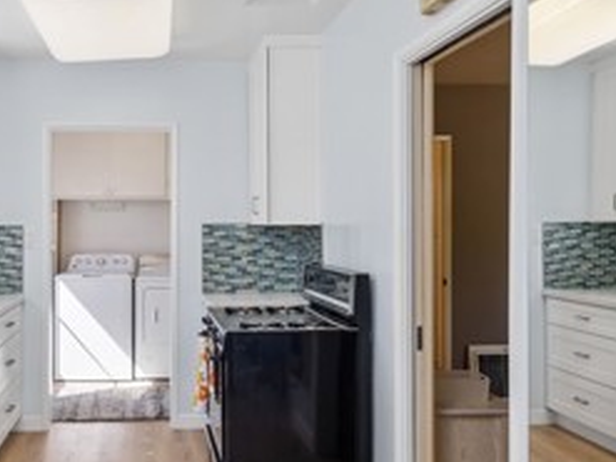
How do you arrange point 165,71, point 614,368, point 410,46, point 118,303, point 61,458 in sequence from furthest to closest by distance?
1. point 118,303
2. point 165,71
3. point 61,458
4. point 410,46
5. point 614,368

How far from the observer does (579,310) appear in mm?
1792

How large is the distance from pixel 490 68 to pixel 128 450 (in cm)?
339

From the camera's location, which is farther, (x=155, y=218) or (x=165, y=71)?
(x=155, y=218)

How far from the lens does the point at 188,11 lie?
3.50 metres

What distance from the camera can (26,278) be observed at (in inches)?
173

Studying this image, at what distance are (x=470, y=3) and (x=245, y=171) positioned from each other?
8.66 feet

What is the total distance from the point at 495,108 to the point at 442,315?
1.58m

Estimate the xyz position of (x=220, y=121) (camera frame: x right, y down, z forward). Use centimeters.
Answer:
(-63, -76, 467)

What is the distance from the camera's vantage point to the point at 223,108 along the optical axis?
468 centimetres

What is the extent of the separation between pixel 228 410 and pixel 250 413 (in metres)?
0.10

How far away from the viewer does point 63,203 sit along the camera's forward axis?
21.6 ft

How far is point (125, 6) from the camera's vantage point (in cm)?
279

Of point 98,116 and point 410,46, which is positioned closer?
point 410,46

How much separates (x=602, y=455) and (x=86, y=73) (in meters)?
3.88

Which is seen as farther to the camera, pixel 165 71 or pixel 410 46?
pixel 165 71

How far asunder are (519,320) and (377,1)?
1.73 m

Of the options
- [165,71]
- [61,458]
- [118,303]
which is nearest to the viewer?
[61,458]

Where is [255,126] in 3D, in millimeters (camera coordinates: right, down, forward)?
(-360, -659, 4313)

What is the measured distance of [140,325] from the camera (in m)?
6.04

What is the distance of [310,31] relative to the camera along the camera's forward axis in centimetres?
406

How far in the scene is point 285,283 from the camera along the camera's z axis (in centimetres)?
473

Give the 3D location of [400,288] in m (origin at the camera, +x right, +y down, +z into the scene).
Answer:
(0.35, 0.23, 2.88)
